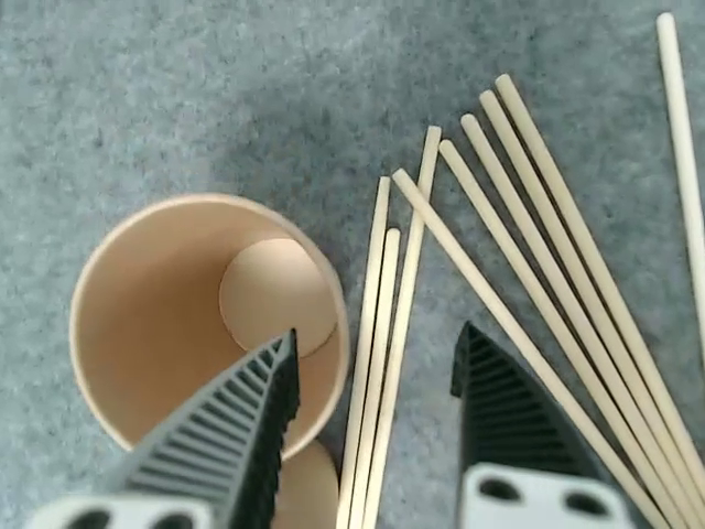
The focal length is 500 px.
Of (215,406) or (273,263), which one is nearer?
(215,406)

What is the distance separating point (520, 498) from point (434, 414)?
13.4 cm

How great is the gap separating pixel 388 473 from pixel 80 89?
20.6 centimetres

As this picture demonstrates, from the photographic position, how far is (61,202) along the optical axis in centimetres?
22.0

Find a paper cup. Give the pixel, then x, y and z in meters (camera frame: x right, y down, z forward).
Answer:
(166, 320), at (-0.063, 0.022, 0.183)

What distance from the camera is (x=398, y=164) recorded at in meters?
0.195

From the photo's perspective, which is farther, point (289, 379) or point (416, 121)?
point (416, 121)

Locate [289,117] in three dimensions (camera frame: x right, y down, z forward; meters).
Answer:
(-0.020, -0.056, 0.198)

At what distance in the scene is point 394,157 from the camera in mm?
195

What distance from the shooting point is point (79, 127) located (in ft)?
0.705

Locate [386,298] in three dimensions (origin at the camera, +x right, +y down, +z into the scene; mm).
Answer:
(18, 16, 198)

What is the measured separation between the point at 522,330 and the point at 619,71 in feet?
0.328

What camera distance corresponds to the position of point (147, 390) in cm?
16.3

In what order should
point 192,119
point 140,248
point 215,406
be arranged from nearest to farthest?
1. point 215,406
2. point 140,248
3. point 192,119

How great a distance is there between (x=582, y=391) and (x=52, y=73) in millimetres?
254

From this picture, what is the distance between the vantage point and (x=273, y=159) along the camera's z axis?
202mm

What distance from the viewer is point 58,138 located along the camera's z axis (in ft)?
0.712

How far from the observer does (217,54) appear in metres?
0.200
